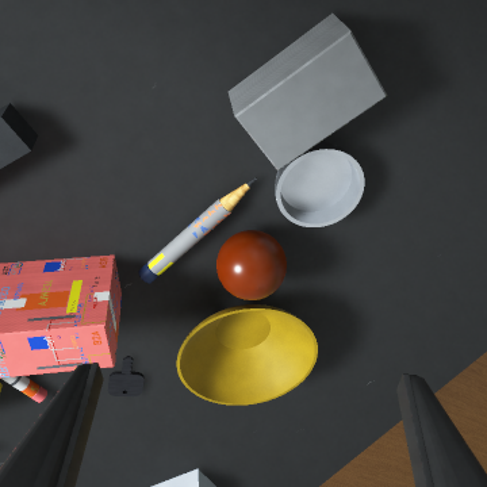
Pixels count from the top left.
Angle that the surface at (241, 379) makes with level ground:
46 deg
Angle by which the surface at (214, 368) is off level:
43 deg
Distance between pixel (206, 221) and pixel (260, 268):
45 mm
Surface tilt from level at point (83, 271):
90 deg
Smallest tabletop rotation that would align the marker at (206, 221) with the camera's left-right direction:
43 deg
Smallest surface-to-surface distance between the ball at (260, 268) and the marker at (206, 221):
11 mm
